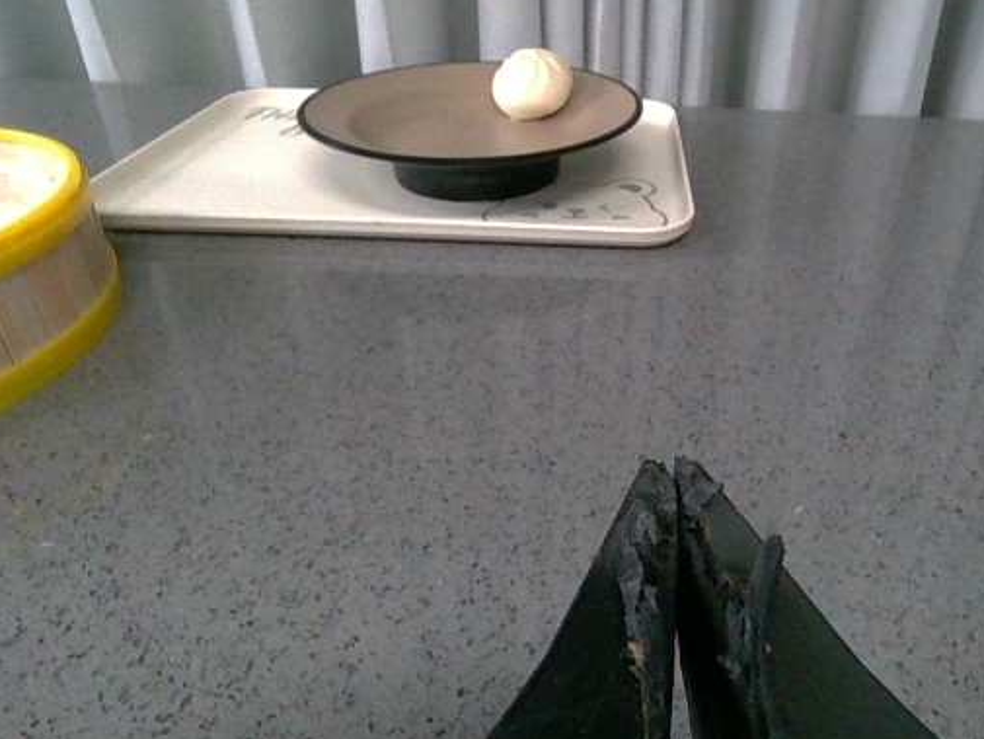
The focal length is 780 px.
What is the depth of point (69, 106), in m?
0.716
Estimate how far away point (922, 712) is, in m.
0.206
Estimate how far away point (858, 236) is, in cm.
47.4
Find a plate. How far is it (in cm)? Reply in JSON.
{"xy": [429, 119], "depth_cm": 58.3}
